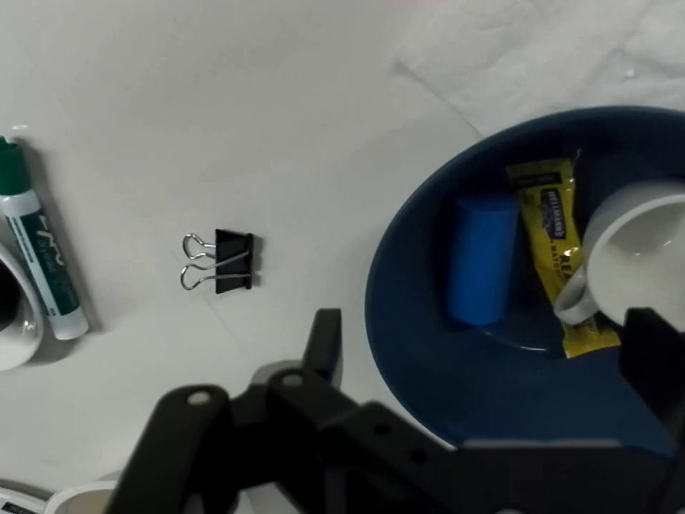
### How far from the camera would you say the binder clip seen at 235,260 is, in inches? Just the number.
11.4

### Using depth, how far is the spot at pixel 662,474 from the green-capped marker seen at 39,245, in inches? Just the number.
12.2

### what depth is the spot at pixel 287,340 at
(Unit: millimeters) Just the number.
321

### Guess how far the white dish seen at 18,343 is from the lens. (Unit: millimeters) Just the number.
335

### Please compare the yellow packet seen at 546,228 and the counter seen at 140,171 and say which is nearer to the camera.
yellow packet

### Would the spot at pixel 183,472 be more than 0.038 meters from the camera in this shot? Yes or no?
yes

